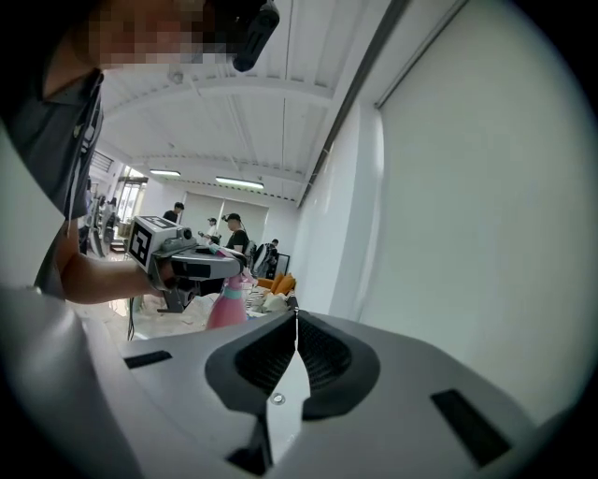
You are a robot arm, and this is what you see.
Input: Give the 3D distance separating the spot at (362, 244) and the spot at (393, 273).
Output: About 0.24 meters.
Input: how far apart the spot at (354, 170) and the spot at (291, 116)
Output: About 1.28 meters.
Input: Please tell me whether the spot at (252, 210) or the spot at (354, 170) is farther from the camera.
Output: The spot at (252, 210).
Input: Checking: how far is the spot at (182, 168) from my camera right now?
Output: About 2.61 meters.
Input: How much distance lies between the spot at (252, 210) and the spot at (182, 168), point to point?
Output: About 2.07 meters.
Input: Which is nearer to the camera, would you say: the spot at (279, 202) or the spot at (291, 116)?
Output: The spot at (291, 116).
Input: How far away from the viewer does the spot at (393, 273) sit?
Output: About 0.56 meters.
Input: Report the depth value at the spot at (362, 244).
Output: About 0.74 meters.
